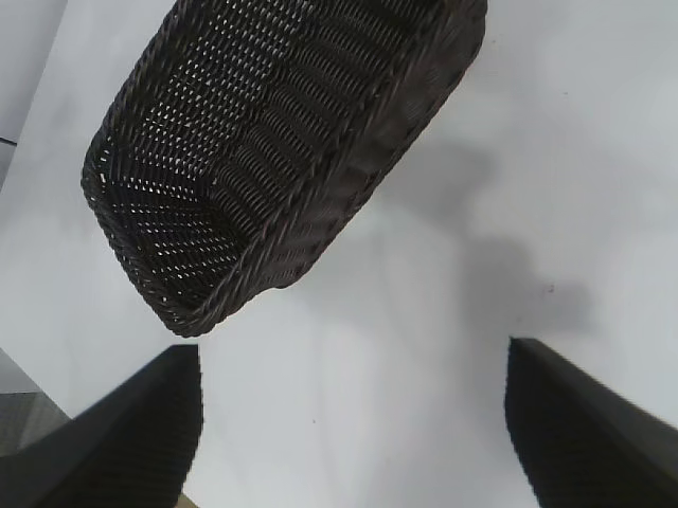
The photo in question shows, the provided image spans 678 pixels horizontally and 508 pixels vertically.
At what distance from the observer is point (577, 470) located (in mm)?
90

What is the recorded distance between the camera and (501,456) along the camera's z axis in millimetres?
291

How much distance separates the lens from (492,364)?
0.302 m

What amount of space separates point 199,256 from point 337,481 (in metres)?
0.173

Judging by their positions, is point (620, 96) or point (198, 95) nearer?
point (620, 96)

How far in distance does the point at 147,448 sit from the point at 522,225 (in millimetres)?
254

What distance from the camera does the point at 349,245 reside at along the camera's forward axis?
0.366 m

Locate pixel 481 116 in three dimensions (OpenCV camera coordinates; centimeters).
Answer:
(8.4, -7.6, 32.9)

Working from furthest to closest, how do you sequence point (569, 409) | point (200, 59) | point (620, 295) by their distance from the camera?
point (200, 59) → point (620, 295) → point (569, 409)

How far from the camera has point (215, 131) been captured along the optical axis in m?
0.420

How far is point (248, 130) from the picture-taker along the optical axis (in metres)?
0.422

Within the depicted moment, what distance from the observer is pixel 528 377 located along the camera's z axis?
0.108m

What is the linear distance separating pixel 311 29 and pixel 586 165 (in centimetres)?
22.4

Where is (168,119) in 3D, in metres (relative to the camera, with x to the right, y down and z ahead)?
(-0.126, -0.091, 0.399)

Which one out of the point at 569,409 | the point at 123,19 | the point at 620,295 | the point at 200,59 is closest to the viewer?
the point at 569,409

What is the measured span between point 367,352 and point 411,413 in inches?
1.81

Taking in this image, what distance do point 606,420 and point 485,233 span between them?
238mm

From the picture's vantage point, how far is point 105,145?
0.384 meters

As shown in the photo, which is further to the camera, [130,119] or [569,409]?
[130,119]

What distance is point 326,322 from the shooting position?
368 millimetres

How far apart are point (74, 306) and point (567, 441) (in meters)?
0.559

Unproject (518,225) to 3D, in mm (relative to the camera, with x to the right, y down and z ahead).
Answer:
(99, -10, 306)
